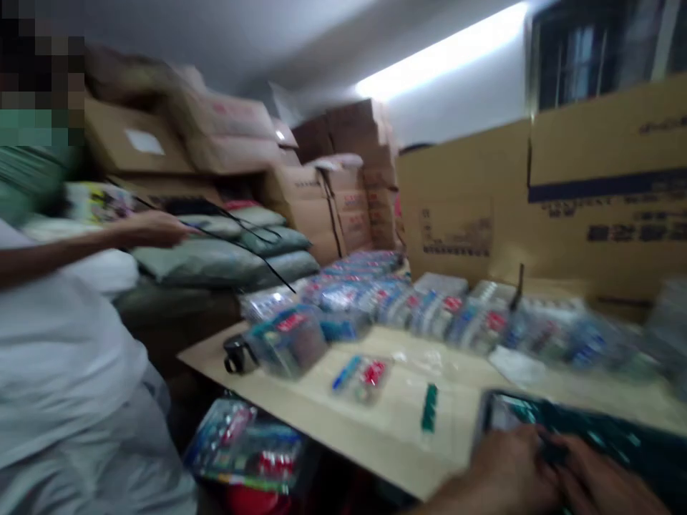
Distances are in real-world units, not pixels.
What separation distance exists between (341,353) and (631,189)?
0.859m

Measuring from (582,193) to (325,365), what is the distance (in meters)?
0.846

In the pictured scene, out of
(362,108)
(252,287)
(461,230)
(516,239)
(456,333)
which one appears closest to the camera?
(456,333)

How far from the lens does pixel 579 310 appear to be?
1.707ft

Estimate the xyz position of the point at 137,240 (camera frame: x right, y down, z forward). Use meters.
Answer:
(-0.400, -0.043, 0.486)

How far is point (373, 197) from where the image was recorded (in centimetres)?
226.1

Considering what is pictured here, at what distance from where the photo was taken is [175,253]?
3.133ft

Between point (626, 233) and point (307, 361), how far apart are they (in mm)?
877

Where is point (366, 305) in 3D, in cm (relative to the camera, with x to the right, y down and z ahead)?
(8.1, 21.6, 75.9)

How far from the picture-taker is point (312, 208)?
1.702 meters

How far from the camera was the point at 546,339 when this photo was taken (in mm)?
454

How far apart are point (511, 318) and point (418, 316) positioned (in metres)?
0.225

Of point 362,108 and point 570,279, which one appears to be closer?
point 570,279

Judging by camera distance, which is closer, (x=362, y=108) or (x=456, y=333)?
(x=456, y=333)

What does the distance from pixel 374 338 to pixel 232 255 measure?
0.778 m

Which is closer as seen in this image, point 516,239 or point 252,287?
point 516,239

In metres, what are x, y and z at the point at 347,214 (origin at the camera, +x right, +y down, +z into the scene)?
(0.041, -0.494, 1.980)

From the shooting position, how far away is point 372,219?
242.2cm

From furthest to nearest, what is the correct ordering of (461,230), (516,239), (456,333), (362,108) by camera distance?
(362,108) → (461,230) → (516,239) → (456,333)

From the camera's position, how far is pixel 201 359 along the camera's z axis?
0.766m

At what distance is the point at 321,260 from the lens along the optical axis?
1.798 meters

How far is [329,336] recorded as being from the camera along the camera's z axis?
2.262 ft

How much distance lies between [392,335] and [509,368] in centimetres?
30.9
